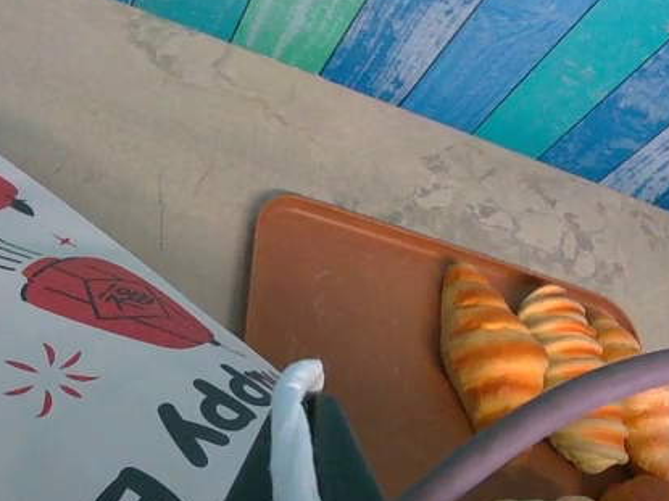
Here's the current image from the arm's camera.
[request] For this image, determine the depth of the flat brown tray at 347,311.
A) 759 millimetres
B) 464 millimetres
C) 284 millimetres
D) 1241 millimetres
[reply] B
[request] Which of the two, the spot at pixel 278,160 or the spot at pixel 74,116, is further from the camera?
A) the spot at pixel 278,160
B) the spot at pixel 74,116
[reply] A
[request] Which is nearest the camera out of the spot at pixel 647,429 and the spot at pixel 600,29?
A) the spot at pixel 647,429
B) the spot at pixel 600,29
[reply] A
